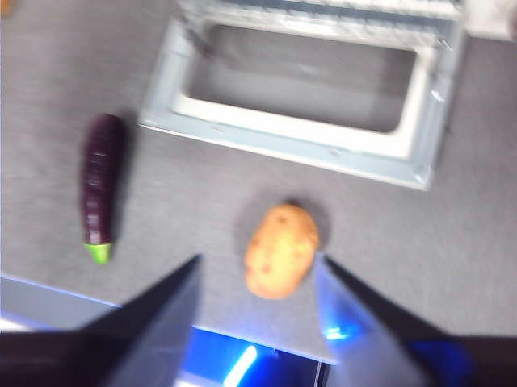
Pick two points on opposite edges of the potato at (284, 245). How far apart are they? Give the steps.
Actual size ≈ 9.6 cm
Opposite edges: (259, 296), (302, 209)
Size in the image = √((302 - 259)² + (296 - 209)²) = 97 px
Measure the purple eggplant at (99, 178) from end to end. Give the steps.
Actual size ≈ 15.5 cm
Opposite edges: (90, 251), (109, 114)
Size in the image = √((109 - 90)² + (251 - 114)²) = 138 px
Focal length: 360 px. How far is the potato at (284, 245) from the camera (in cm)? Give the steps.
Distance from the camera = focal length · actual size / size in the image = 360 · 9.6 / 97 = 35.6 cm
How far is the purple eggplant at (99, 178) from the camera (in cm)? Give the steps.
Distance from the camera = focal length · actual size / size in the image = 360 · 15.5 / 138 = 40.4 cm
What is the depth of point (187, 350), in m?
0.103
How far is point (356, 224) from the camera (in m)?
0.379
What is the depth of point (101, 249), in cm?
40.9
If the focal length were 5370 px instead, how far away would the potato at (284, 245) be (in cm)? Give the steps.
Distance from the camera = focal length · actual size / size in the image = 5370 · 9.6 / 97 = 531.5 cm
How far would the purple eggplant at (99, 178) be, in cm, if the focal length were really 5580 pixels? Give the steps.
Distance from the camera = focal length · actual size / size in the image = 5580 · 15.5 / 138 = 626.7 cm
